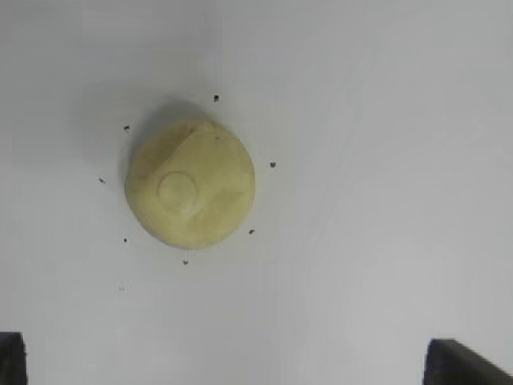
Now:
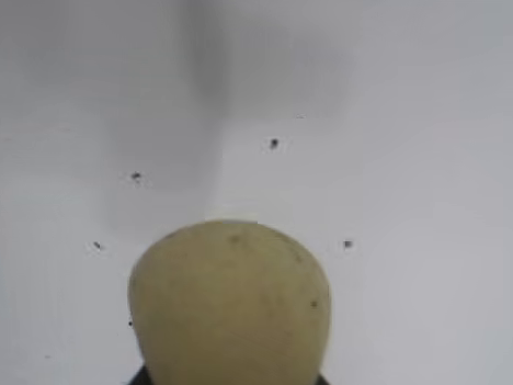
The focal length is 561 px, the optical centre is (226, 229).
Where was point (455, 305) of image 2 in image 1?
[353, 208]
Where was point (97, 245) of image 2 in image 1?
[102, 181]
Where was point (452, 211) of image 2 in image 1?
[338, 139]
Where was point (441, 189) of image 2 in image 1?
[329, 124]
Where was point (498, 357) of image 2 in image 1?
[390, 246]
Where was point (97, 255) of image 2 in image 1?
[102, 190]
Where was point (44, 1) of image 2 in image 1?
[64, 22]
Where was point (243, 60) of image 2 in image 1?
[190, 48]
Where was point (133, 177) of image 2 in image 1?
[124, 131]
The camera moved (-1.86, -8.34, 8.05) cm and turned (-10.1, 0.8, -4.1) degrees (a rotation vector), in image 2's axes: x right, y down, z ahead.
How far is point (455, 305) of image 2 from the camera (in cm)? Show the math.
Same point in image 1: (353, 208)
Lens distortion: small
Corrected for the turn = (353, 208) rotated by (10.1, -0.8, 4.1) degrees = (352, 117)
Parallax in y = 117 - 305 = -188 px
Pixels from centre = 117 - 229 = -112 px
Depth = (focal length * move down - pixels from centre * move ahead) / parallax = (561 * (-8.34) - (-112) * 8.05) / (-188) = (-4678.74 - (-901.6)) / (-188) = -3777.14 / (-188) = 20.1 cm
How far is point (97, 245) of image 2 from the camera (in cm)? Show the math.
Same point in image 1: (102, 181)
Lens distortion: small
Corrected for the turn = (102, 181) rotated by (10.1, -0.8, 4.1) degrees = (97, 69)
Parallax in y = 69 - 245 = -176 px
Pixels from centre = 69 - 229 = -160 px
Depth = (focal length * move down - pixels from centre * move ahead) / parallax = (561 * (-8.34) - (-160) * 8.05) / (-176) = (-4678.74 - (-1288)) / (-176) = -3390.74 / (-176) = 19.3 cm
